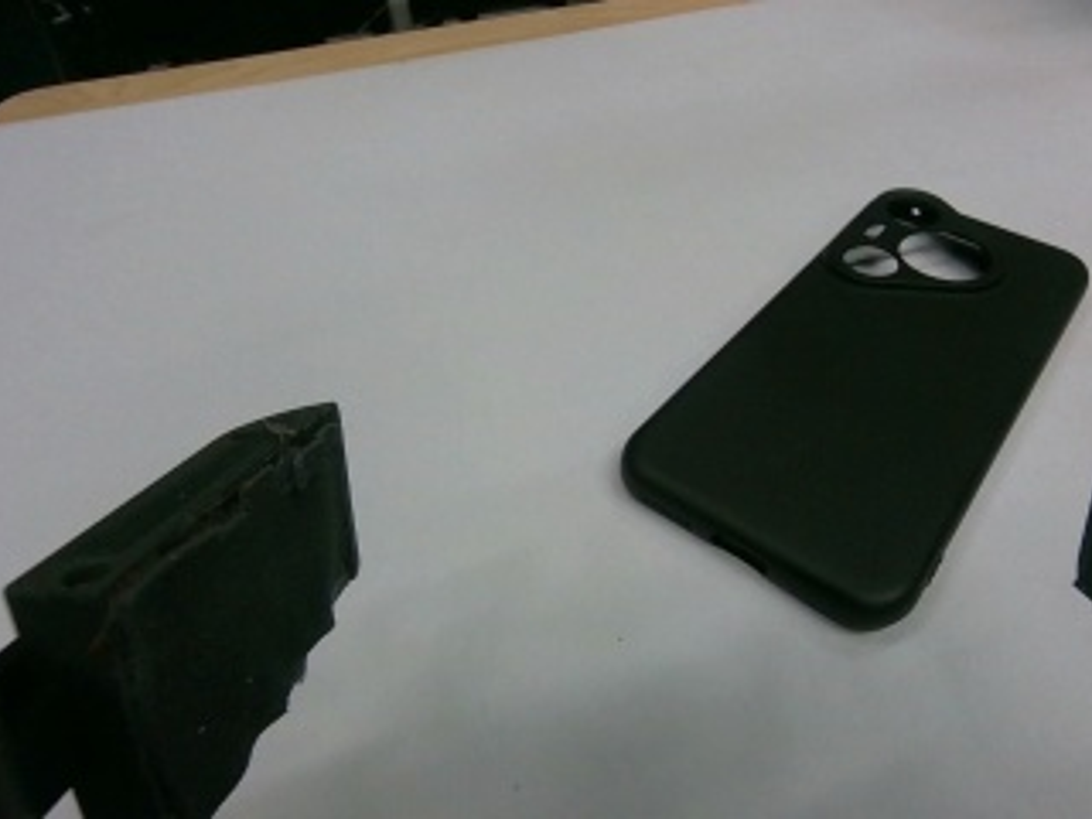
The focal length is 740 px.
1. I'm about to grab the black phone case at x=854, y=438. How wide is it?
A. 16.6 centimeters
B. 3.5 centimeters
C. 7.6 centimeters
C. 7.6 centimeters
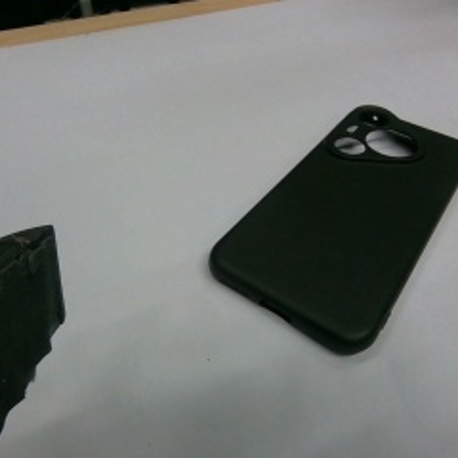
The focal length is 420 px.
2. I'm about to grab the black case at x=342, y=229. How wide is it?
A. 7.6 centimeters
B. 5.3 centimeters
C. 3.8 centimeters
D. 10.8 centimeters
A. 7.6 centimeters
